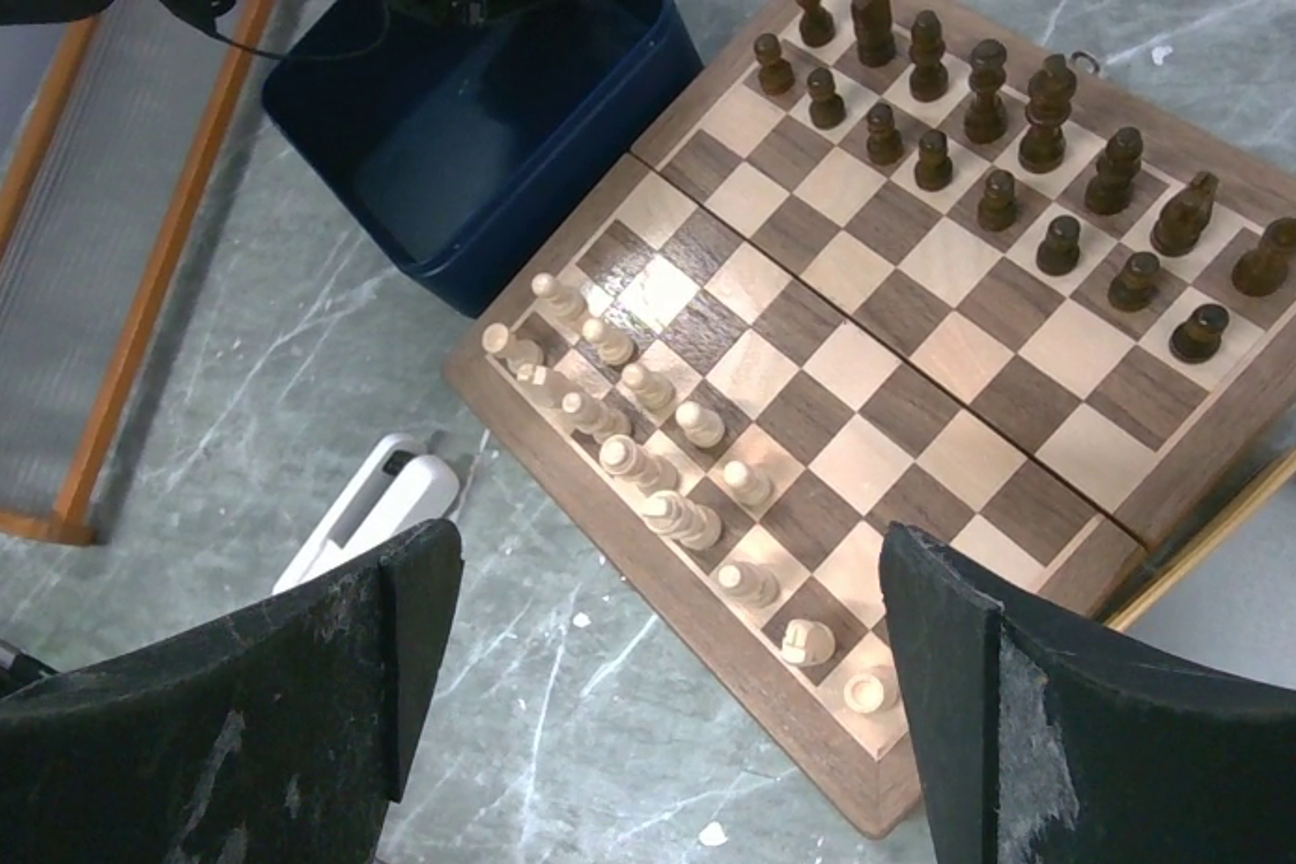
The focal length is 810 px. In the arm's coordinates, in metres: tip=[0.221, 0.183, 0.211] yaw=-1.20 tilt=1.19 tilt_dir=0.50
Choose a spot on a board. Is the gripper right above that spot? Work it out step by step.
Board: at (867, 366)
Going straight down, the gripper lands at: (824, 620)
Offset right in the image ≈ 0.022 m
Offset up in the image ≈ 0.102 m
Image right, in the arm's axes = (cos(yaw), sin(yaw)) = (cos(-1.20), sin(-1.20)) = (0.362, -0.932)
Image up, in the arm's axes = (-sin(yaw), cos(yaw)) = (0.932, 0.362)
Move = offset right * image right + offset up * image up = 0.022 * (0.362, -0.932) + 0.102 * (0.932, 0.362) = (0.103, 0.016) m
Goal = tip + move = (0.221, 0.183) + (0.103, 0.016) = (0.324, 0.199) m
Length of the move = sqrt(0.103^2 + 0.016^2) = 0.104 m
Lined up (within 0.02 m)? 0.104 >= 0.02, so no
